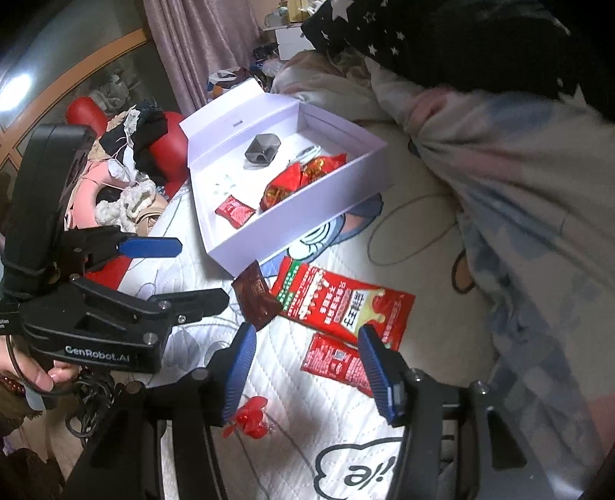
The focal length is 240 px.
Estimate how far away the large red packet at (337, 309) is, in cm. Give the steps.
Physical size ~ 5.3 cm
Edge pixels: (330, 334), (347, 278)
Apparent size = sqrt((347 - 330)**2 + (334 - 278)**2) = 59 px
Distance from the camera = focal length * physical size / apparent size = 240 * 5.3 / 59 = 21.6 cm
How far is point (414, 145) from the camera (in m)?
0.301
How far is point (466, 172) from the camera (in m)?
0.171
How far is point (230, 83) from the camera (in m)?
1.009
